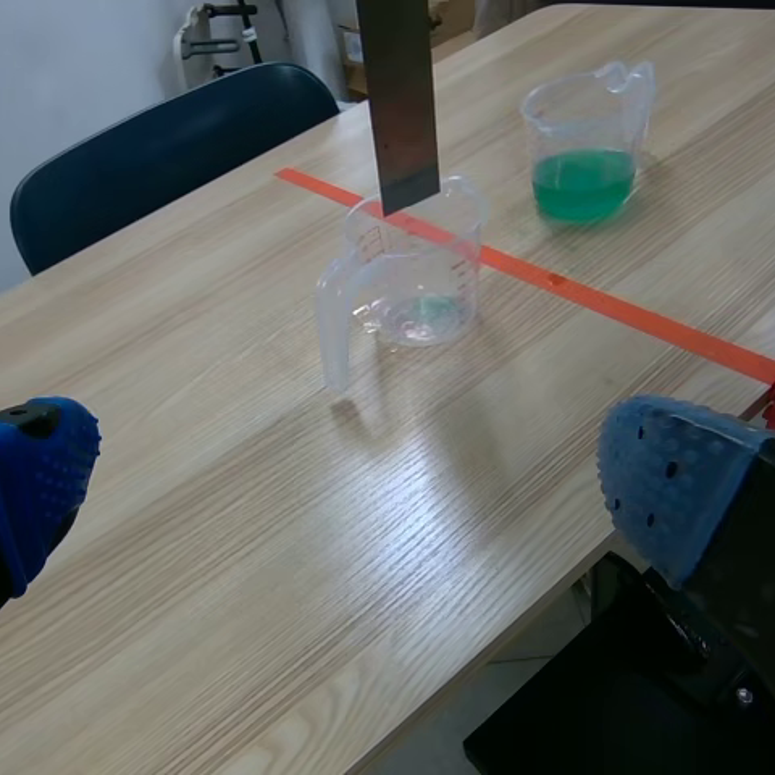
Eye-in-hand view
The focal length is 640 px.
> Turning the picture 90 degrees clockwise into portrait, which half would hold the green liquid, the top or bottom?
Bottom.
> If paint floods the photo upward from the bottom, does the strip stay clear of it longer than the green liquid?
No.
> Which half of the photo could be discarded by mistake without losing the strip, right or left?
Left.
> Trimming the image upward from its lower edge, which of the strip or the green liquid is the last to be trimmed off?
The green liquid.
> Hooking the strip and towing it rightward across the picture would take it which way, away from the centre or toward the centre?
Away from the centre.
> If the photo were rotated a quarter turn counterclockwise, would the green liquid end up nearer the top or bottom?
Top.
